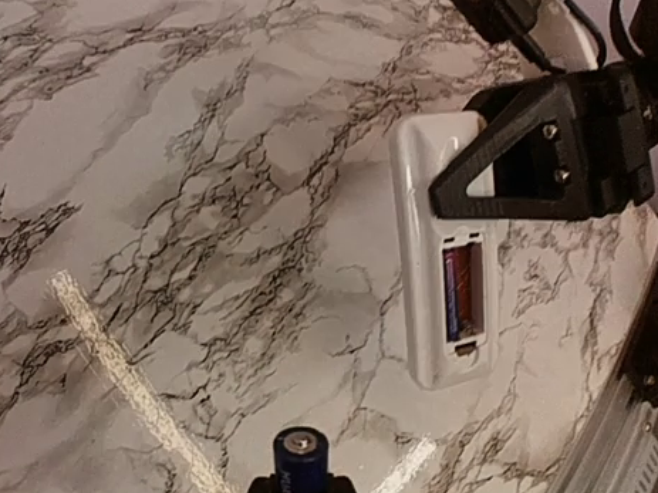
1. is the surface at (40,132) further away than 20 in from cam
Nope
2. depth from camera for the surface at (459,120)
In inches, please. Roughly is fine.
8 in
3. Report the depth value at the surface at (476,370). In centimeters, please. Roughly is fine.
22 cm
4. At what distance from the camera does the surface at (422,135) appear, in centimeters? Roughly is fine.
20 cm
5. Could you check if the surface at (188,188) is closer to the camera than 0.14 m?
Nope
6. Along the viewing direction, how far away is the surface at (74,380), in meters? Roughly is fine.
0.24 m
